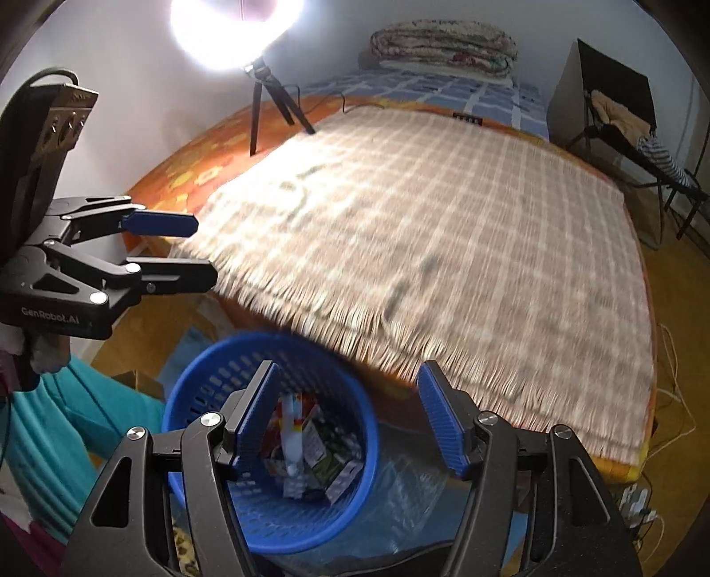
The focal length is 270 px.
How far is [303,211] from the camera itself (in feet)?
1.051

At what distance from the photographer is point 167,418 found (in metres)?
0.244

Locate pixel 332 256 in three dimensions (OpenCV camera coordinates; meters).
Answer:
(-0.017, -0.039, 0.278)

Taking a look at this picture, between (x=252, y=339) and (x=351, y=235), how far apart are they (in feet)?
0.527

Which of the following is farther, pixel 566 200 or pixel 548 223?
pixel 566 200

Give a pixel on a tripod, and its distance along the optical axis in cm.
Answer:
(256, 111), 41.8 cm

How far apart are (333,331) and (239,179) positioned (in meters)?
0.318

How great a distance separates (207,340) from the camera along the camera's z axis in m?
0.596

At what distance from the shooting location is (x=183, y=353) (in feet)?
1.901

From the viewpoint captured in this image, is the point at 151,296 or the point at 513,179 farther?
the point at 151,296

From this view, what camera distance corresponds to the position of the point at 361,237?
0.287 metres

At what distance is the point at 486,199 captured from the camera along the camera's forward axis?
307 mm

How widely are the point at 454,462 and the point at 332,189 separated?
0.337m

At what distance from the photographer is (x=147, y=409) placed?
0.356 m

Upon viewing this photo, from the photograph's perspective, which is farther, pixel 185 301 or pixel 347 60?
pixel 347 60

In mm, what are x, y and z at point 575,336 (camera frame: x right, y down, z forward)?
(220, 41, 196)

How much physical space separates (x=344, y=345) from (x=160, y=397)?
535 millimetres

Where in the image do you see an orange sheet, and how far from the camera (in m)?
[177,177], 0.505 m

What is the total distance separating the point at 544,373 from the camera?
186 millimetres

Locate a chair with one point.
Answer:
(617, 75)
